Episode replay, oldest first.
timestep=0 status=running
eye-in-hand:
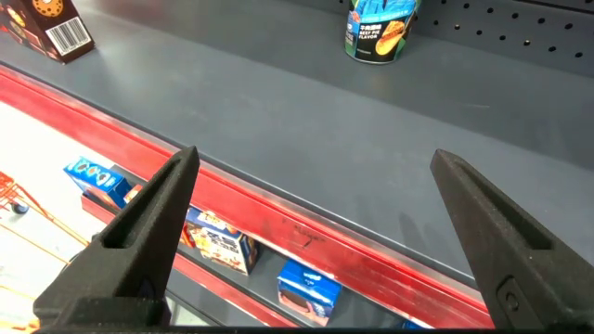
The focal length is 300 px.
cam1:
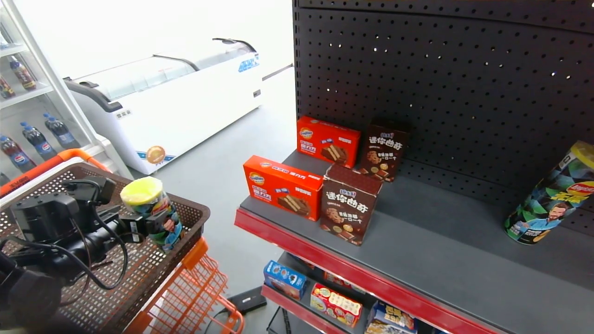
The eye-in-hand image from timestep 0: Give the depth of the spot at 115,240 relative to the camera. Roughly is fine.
8 cm.

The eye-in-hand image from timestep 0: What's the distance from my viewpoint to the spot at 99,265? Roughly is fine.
About 7 cm.

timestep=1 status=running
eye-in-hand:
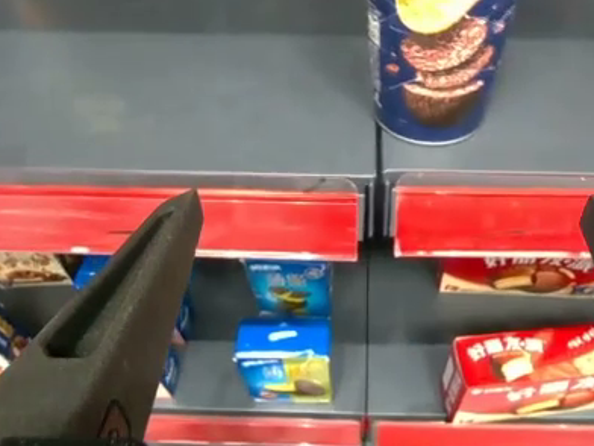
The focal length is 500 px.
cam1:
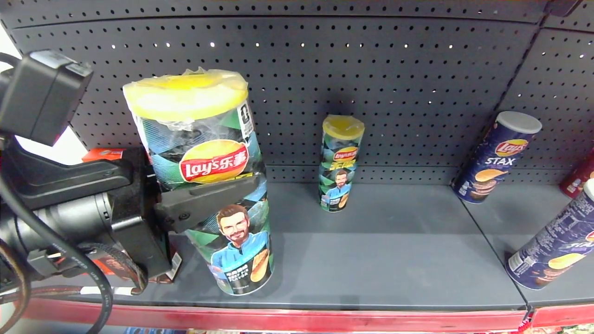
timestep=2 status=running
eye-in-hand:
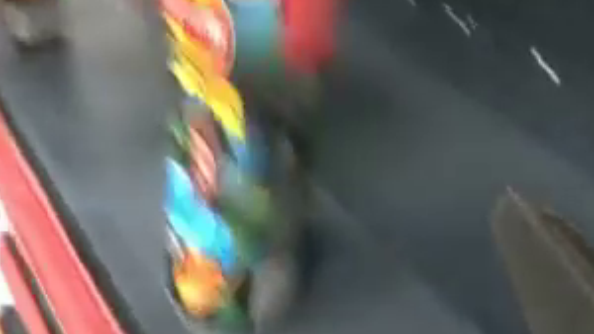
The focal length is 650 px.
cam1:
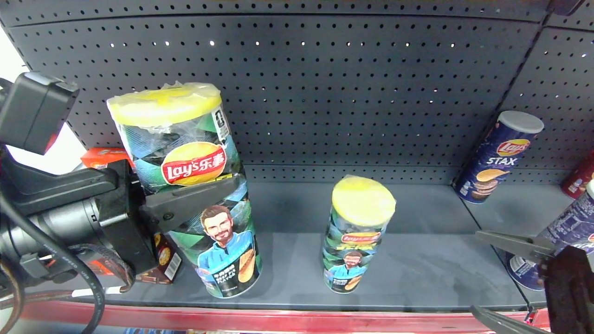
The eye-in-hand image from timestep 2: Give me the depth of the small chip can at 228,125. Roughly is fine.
Around 24 cm.

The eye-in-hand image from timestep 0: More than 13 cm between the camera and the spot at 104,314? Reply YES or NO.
NO

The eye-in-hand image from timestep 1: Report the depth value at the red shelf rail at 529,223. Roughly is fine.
It's 24 cm away.

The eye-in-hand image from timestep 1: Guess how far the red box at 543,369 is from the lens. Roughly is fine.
Roughly 46 cm.

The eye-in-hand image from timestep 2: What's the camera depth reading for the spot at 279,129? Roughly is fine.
Approximately 25 cm.

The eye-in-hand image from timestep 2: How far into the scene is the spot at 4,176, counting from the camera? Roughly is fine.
39 cm, roughly.

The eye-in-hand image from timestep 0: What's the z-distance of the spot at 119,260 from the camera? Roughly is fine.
About 7 cm.

